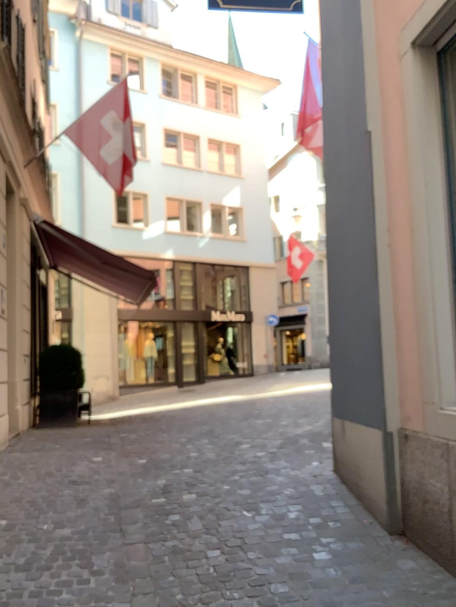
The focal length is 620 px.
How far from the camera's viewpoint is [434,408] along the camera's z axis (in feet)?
10.7

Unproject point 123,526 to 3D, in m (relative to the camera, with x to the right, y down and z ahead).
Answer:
(-0.65, 1.38, 3.86)

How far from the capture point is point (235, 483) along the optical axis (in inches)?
182

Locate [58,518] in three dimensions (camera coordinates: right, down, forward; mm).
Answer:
(-1090, 1375, 3996)

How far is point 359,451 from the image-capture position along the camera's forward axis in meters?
4.22

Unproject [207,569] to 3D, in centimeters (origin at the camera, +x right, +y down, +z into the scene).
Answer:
(-11, 138, 323)

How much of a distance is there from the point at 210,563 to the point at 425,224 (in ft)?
7.10

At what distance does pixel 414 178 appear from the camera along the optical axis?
345 centimetres

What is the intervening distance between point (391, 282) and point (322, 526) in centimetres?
154

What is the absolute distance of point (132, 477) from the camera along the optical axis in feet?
16.0

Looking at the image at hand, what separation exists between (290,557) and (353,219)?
220cm

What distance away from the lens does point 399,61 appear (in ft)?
11.9

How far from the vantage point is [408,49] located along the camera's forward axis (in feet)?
11.5

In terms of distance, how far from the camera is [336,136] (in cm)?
435

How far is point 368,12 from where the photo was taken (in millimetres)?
3960

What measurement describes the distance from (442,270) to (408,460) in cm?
111

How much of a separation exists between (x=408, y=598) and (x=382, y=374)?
1352 millimetres
